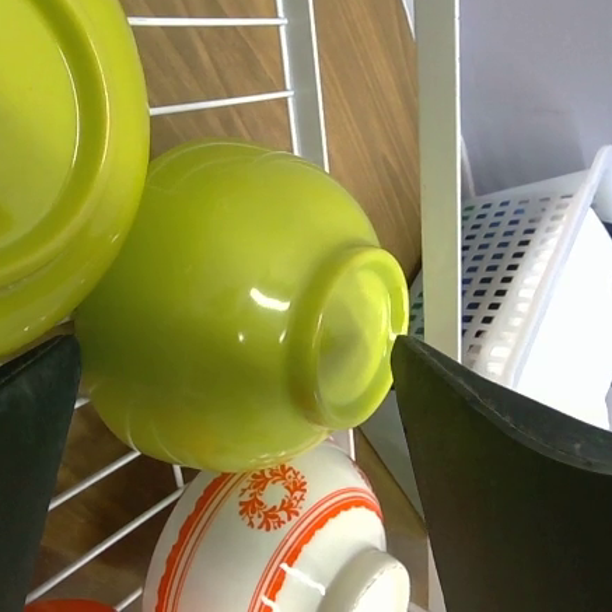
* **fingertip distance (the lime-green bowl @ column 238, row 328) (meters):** 0.017
